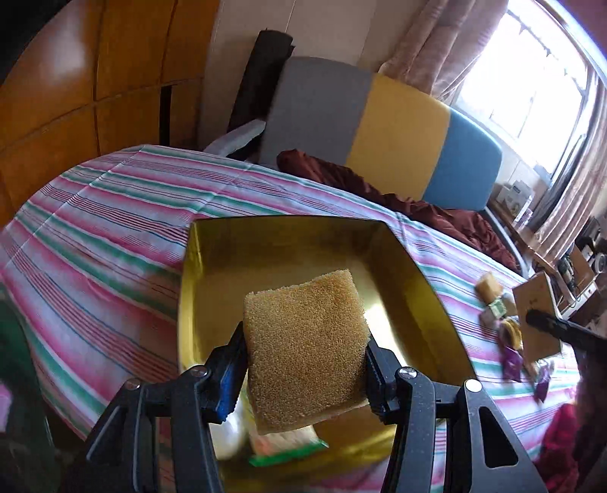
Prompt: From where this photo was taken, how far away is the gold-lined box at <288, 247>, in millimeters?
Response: 329 millimeters

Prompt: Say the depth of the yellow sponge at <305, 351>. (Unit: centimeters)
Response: 9.2 centimeters

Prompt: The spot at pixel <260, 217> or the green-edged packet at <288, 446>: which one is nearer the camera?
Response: the green-edged packet at <288, 446>

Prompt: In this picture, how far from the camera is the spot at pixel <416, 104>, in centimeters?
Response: 72.2 centimeters

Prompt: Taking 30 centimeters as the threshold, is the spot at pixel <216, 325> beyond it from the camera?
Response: no

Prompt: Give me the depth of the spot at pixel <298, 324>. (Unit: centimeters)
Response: 9.9 centimeters

